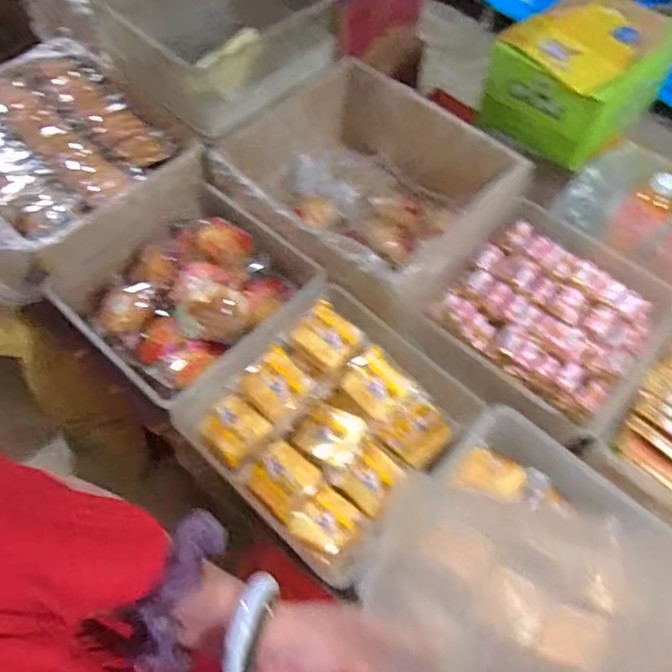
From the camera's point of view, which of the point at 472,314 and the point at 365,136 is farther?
the point at 365,136

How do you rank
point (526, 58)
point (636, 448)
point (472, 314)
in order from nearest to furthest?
point (636, 448) < point (472, 314) < point (526, 58)

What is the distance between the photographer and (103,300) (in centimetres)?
84.3

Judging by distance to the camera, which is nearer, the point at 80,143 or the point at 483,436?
the point at 483,436

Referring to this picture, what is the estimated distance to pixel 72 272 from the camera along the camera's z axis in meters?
0.833

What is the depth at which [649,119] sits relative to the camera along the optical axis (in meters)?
2.009

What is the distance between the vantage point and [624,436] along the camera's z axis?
0.764 m

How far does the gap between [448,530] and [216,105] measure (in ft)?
2.410

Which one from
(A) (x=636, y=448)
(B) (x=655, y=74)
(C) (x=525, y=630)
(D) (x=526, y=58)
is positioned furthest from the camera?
(B) (x=655, y=74)

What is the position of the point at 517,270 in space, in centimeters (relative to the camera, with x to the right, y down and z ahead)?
(28.7, -10.4, 91.7)

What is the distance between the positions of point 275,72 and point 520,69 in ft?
1.499

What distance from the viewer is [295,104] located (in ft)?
3.179

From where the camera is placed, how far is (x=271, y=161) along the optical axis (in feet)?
3.391

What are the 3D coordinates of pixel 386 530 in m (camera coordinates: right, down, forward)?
(0.062, 0.239, 0.720)

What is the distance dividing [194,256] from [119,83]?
1.219 feet

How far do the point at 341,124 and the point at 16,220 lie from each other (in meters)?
0.565

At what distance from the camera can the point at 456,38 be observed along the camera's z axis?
1.964 meters

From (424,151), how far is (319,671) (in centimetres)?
85.0

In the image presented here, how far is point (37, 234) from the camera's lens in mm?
808

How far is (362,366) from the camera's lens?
31.41 inches

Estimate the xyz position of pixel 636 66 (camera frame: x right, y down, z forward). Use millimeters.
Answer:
(561, -502, 1078)

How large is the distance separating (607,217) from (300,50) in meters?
0.565

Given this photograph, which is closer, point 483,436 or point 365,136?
point 483,436
